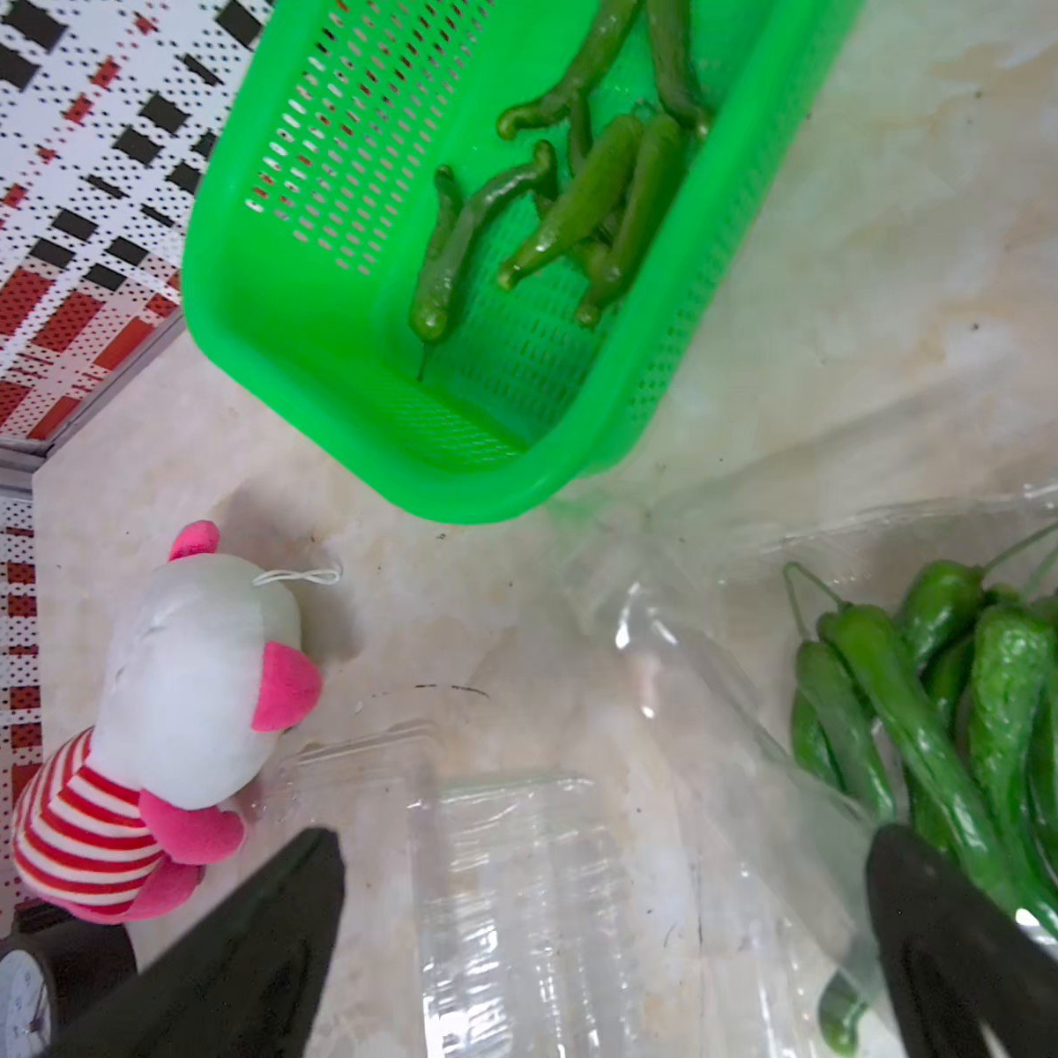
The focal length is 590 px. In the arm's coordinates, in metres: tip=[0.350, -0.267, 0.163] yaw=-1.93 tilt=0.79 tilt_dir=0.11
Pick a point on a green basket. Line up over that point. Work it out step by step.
Green basket: pixel (380, 85)
Where the gripper would land: (759, 741)
Gap right in the image ≈ -0.170 m
Gap up in the image ≈ 0.315 m
Image right, in the arm's axes = (cos(yaw), sin(yaw)) = (cos(-1.93), sin(-1.93)) = (-0.352, -0.936)
Image up, in the arm's axes = (-sin(yaw), cos(yaw)) = (0.936, -0.352)
Move = gap right * image right + gap up * image up = -0.170 * (-0.352, -0.936) + 0.315 * (0.936, -0.352) = (0.355, 0.048) m
New position = tip + move = (0.350, -0.267) + (0.355, 0.048) = (0.705, -0.219) m
Distance to move = sqrt(0.355^2 + 0.048^2) = 0.358 m
Already lined up (within 0.02 m)? 0.358 >= 0.02, so no
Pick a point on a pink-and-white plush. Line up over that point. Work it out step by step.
Pink-and-white plush: pixel (122, 824)
Where the gripper would land: (759, 741)
Gap right in the image ≈ -0.318 m
Gap up in the image ≈ -0.046 m
Image right, in the arm's axes = (cos(yaw), sin(yaw)) = (cos(-1.93), sin(-1.93)) = (-0.352, -0.936)
Image up, in the arm's axes = (-sin(yaw), cos(yaw)) = (0.936, -0.352)
Move = gap right * image right + gap up * image up = -0.318 * (-0.352, -0.936) + (-0.046) * (0.936, -0.352) = (0.069, 0.314) m
New position = tip + move = (0.350, -0.267) + (0.069, 0.314) = (0.419, 0.047) m
Distance to move = sqrt(0.069^2 + 0.314^2) = 0.321 m
Already lined up (within 0.02 m)? 0.321 >= 0.02, so no
